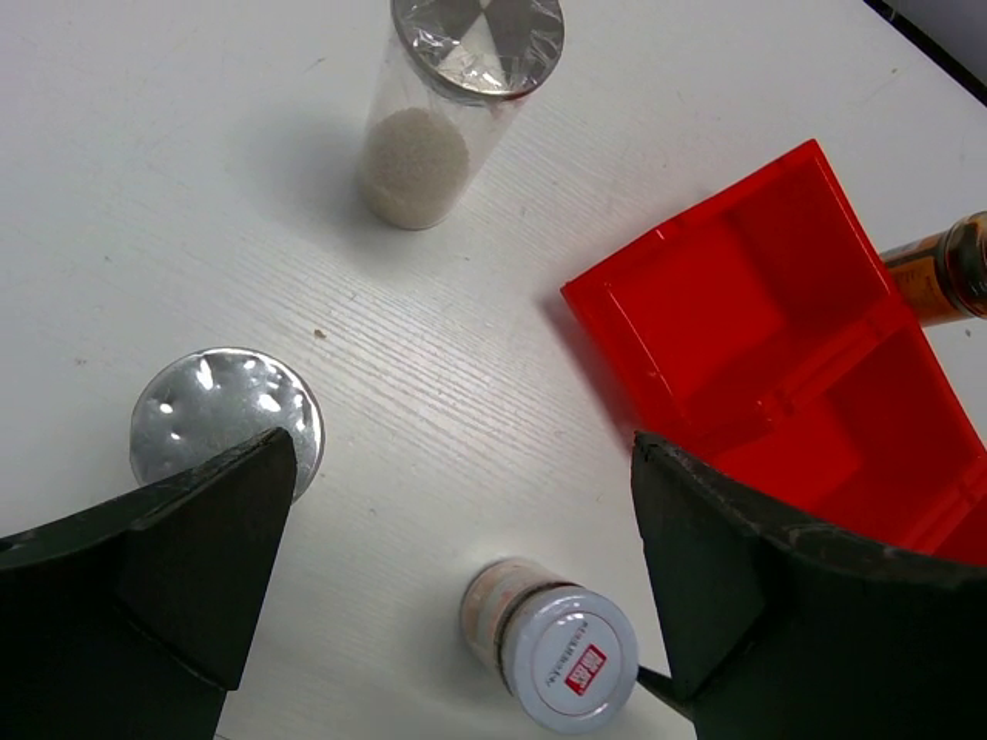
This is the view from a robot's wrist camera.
Tell me the sideways offset of the red divided bin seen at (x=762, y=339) relative to the end effector. Report lengths in centimeters. Tell me briefly.
Answer: Maybe 20.6 centimeters right.
Is the gripper going to be short of the silver-based cylindrical shaker seen at (x=464, y=62) even after moving 7 centimeters in the direction it points? Return a boolean.
Answer: True
How far ahead of the fingertips, along the approach axis, is the red divided bin? Report lengths in centimeters. Tell me briefly.
Answer: 21.5 centimeters ahead.
Is the arm lined up on the silver-based cylindrical shaker seen at (x=464, y=62), give or take 5 centimeters? Return a boolean.
Answer: True
